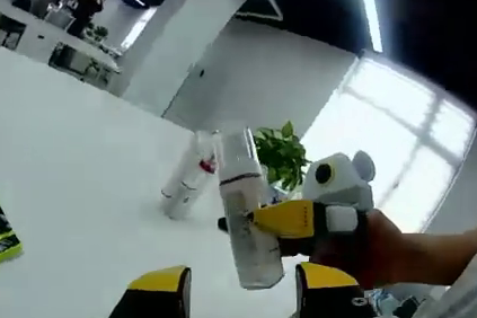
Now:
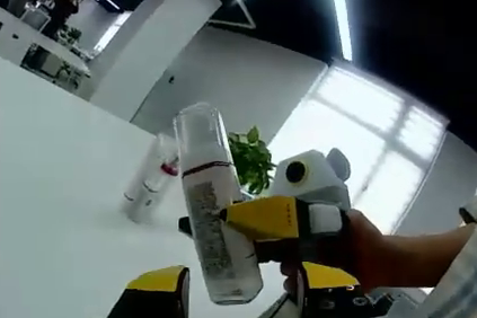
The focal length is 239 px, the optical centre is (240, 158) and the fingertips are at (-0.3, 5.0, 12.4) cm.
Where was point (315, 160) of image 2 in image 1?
[340, 163]
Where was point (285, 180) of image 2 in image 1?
[314, 181]
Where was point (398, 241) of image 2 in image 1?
[417, 240]
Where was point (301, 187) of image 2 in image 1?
[328, 187]
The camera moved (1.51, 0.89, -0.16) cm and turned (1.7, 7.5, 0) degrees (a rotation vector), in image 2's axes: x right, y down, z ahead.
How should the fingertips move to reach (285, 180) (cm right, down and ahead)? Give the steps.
Same point in image 1: (314, 181)
Lens distortion: too large to triangulate
Depth ~ 23.8 cm
Right of the camera ~ 4.6 cm
Down from the camera ~ 2.3 cm
From the fingertips = (right, down, depth) - fingertips = (4.6, 2.3, 23.8) - (-0.3, 5.0, 12.4) = (4.9, -2.7, 11.4) cm
Would the fingertips close on that exact spot? no
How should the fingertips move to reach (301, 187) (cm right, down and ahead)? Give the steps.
Same point in image 1: (328, 187)
Lens distortion: too large to triangulate
Depth ~ 22.3 cm
Right of the camera ~ 5.9 cm
Down from the camera ~ 2.8 cm
From the fingertips = (right, down, depth) - fingertips = (5.9, 2.8, 22.3) - (-0.3, 5.0, 12.4) = (6.2, -2.2, 9.9) cm
Would the fingertips close on that exact spot? no
